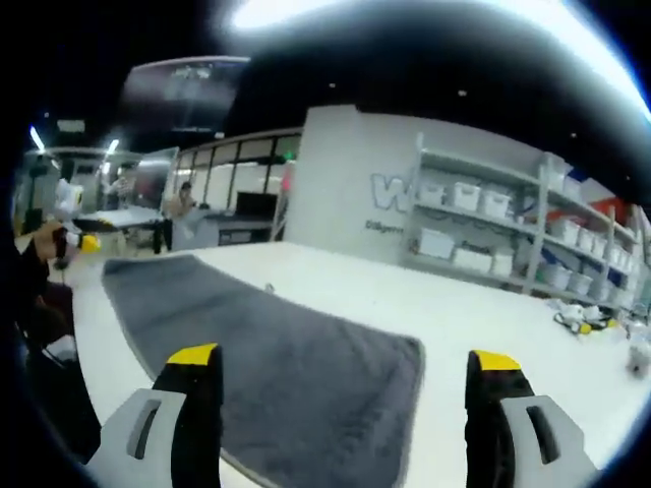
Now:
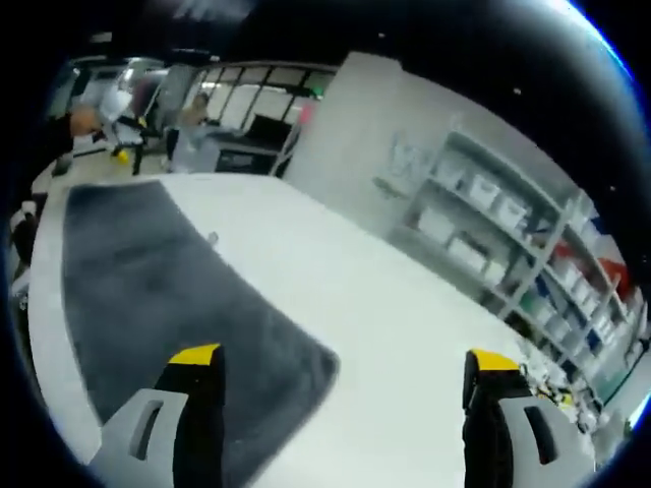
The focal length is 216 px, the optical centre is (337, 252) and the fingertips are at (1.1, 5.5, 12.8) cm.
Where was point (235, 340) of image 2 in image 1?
[334, 352]
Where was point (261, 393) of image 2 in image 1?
[379, 375]
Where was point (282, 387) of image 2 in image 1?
[391, 366]
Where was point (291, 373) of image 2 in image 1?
[391, 356]
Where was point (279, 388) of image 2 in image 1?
[389, 367]
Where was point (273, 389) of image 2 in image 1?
[387, 372]
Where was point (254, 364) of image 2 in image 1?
[359, 361]
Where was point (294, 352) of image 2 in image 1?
[384, 343]
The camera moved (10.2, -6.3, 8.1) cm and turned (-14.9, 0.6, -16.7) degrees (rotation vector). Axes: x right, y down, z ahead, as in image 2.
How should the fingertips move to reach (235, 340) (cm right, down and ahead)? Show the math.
In image 1: (334, 352)
Lens distortion: too large to triangulate
Estimated depth: about 24.9 cm
Right of the camera: about -13.7 cm
Down from the camera: about 11.7 cm
From the fingertips = (right, down, depth) - fingertips = (-13.7, 11.7, 24.9) - (1.1, 5.5, 12.8) = (-14.8, 6.2, 12.1) cm
Between the fingers? no
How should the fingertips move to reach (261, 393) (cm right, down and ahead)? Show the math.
In image 1: (379, 375)
Lens distortion: too large to triangulate
Estimated depth: about 20.3 cm
Right of the camera: about -8.9 cm
Down from the camera: about 16.6 cm
From the fingertips = (right, down, depth) - fingertips = (-8.9, 16.6, 20.3) - (1.1, 5.5, 12.8) = (-10.0, 11.1, 7.5) cm
Between the fingers? no
